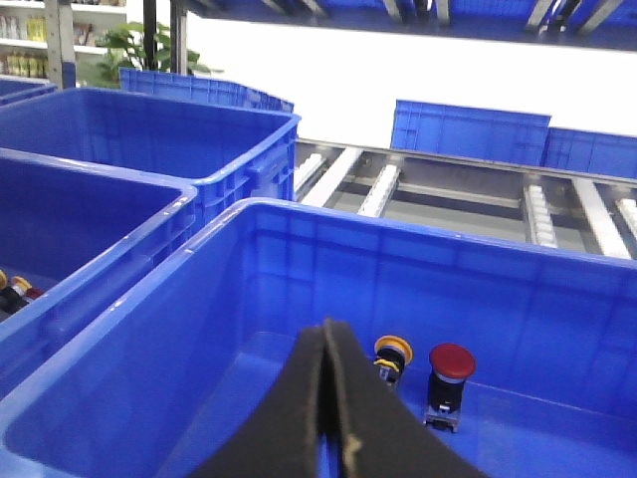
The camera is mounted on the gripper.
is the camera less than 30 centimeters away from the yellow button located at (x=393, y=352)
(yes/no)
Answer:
no
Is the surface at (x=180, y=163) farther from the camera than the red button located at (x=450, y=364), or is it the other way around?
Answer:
the surface at (x=180, y=163)
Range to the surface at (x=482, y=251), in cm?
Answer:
approx. 41.0 centimeters
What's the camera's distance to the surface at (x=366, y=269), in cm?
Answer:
approx. 45.3 centimeters
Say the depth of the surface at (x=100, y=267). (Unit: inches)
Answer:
approx. 13.5 inches
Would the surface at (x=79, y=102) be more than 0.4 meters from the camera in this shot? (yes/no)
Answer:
yes
